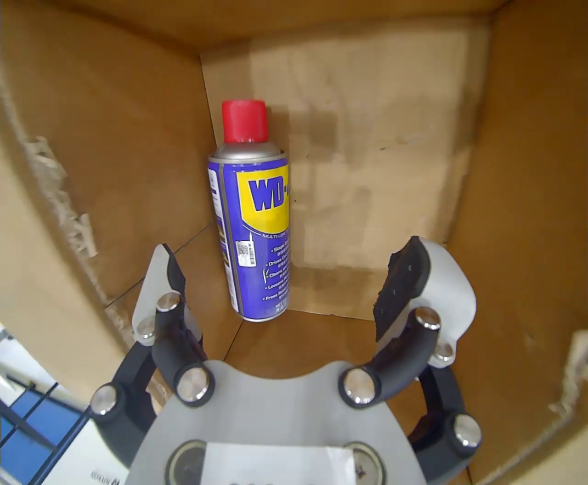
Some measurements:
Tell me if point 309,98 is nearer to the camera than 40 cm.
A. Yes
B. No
A.
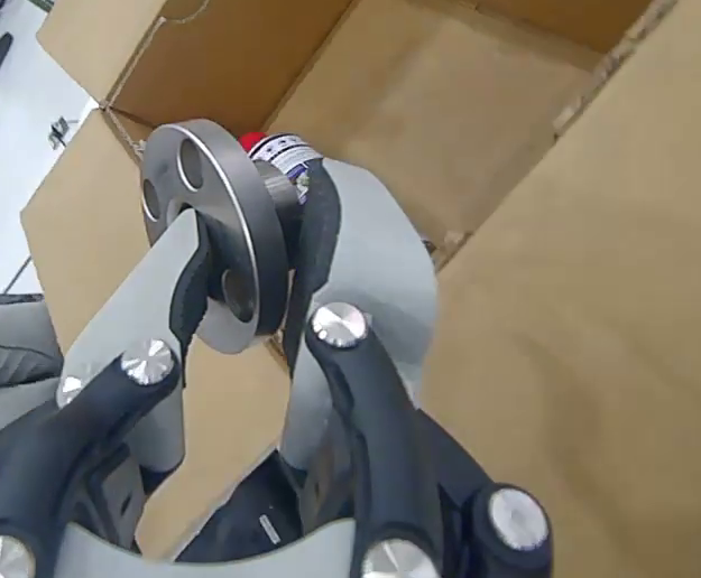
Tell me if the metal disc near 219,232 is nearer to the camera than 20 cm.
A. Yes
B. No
A.
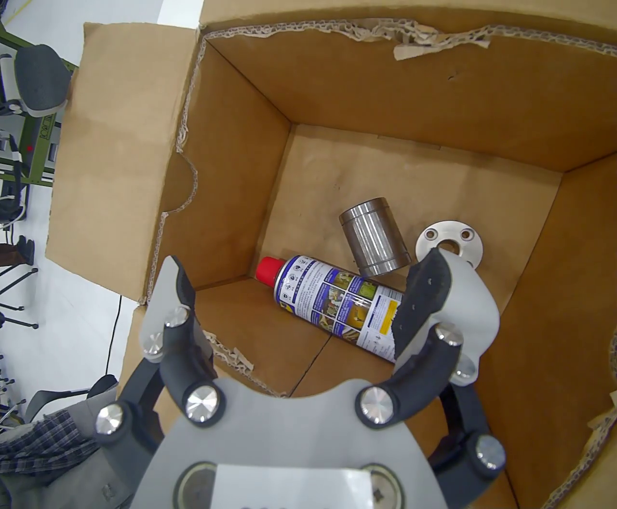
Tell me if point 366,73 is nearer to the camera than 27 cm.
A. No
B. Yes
B.
